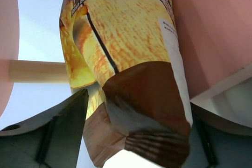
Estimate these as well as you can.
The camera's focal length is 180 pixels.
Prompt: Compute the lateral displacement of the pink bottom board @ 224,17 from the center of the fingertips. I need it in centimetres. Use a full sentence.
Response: For the fingers to line up with the pink bottom board @ 224,17, the hand should shift 5.6 centimetres right.

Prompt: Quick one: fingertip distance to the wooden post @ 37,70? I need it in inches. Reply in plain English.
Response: Straight-line range from the fingertips to the wooden post @ 37,70: 5.7 inches.

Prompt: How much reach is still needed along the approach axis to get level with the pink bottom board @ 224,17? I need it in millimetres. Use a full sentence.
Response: The along-axis distance from the fingertips to the pink bottom board @ 224,17 works out to 6 millimetres.

